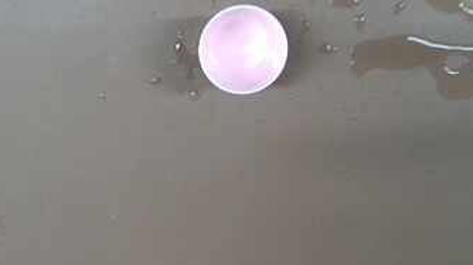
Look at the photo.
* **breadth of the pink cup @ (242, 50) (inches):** 3.1
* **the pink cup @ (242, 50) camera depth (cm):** 50.5
